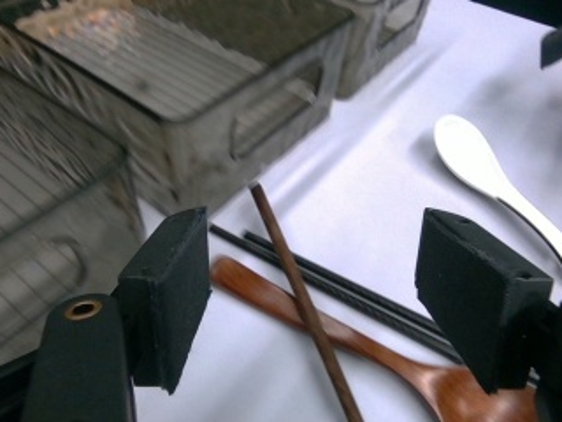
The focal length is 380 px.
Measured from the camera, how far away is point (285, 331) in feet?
0.606

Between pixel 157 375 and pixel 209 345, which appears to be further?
pixel 209 345

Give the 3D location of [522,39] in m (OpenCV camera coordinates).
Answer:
(0.260, -0.185, 0.407)

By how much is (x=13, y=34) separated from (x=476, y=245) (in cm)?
23.2

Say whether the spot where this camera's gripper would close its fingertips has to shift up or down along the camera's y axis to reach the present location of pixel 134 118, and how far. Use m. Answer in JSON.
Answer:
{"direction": "up", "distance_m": 0.048}

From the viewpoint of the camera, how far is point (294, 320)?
0.601 ft

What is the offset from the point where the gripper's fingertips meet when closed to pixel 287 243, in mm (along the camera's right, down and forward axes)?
(-6, 11, 103)

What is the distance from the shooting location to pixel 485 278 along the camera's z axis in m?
0.074

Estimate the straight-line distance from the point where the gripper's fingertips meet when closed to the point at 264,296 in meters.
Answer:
0.085

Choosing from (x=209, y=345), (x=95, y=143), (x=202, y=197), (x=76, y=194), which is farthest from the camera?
(x=202, y=197)

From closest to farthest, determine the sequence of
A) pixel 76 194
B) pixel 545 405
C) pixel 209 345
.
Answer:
pixel 545 405 → pixel 76 194 → pixel 209 345

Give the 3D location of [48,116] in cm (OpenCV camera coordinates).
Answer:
(-10.5, -4.2, 17.0)

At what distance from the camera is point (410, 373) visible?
0.544 feet

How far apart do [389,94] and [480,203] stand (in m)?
0.123

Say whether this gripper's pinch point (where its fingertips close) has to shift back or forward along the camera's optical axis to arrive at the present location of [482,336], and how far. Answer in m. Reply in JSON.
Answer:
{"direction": "back", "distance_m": 0.039}

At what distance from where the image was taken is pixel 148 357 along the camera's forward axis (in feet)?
0.234

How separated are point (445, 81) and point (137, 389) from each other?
0.334 meters

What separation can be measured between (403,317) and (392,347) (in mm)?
17

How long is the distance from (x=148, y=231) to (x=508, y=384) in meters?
0.184

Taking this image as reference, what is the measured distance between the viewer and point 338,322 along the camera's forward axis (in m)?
0.182

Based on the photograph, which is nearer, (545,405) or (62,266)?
(545,405)

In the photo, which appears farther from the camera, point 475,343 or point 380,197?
point 380,197

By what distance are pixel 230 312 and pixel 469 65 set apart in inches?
12.88

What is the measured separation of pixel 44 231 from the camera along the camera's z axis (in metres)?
0.127

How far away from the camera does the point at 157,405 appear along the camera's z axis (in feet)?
0.524

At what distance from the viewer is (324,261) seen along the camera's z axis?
212mm

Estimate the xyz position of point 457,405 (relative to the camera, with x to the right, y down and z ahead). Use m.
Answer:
(0.074, 0.081, 0.159)
